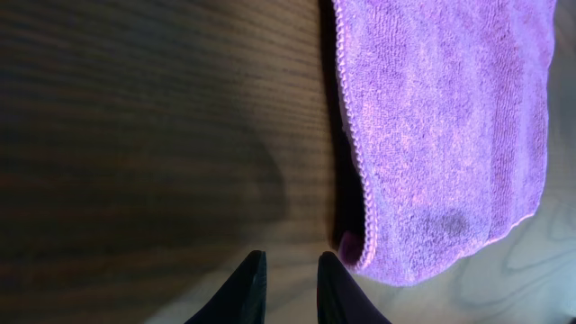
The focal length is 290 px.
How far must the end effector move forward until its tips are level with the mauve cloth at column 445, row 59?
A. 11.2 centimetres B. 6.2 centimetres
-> A.
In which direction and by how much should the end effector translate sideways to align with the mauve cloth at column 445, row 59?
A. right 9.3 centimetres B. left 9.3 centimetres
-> A.
